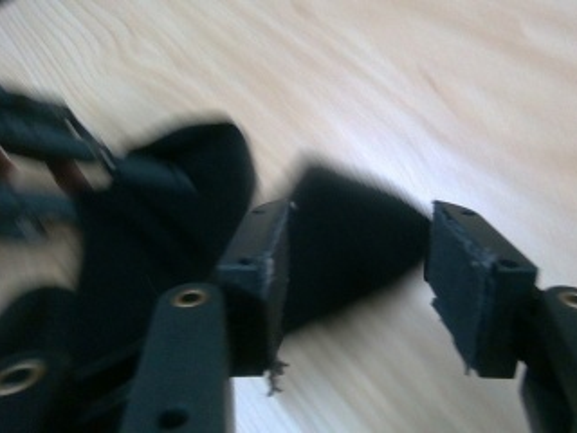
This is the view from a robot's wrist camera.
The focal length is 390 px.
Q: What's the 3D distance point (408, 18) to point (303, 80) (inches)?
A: 3.1 inches
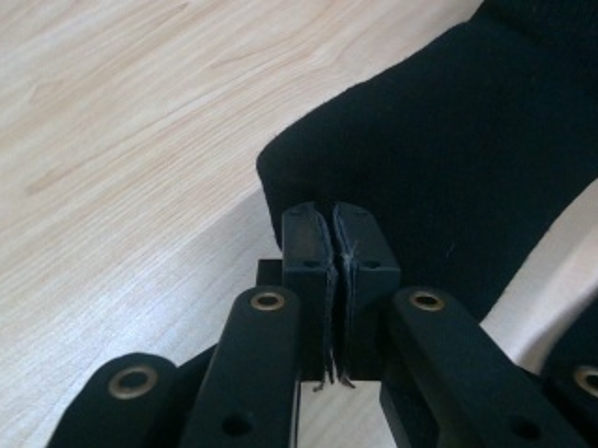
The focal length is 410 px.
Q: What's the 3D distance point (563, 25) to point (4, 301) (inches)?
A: 11.7 inches
